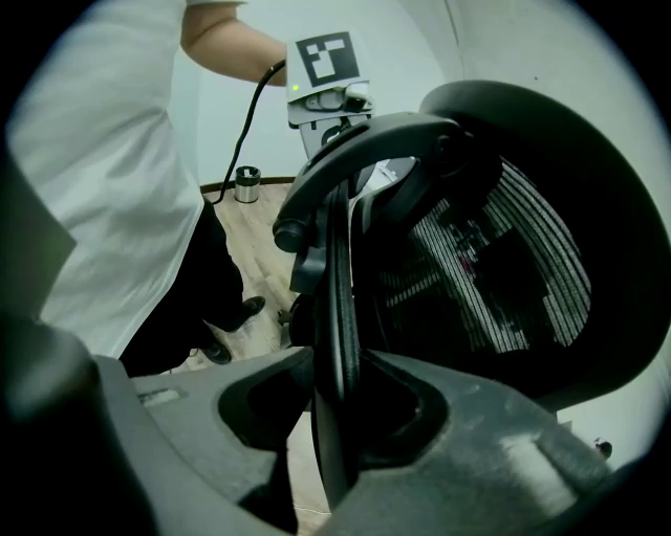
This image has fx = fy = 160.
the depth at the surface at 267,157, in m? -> 1.498 m
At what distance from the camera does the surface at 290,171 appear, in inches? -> 72.9 in
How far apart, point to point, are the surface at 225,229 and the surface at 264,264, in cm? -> 52.4 cm
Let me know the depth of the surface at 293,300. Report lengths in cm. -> 120.8 cm
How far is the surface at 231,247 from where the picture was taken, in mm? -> 1204 mm
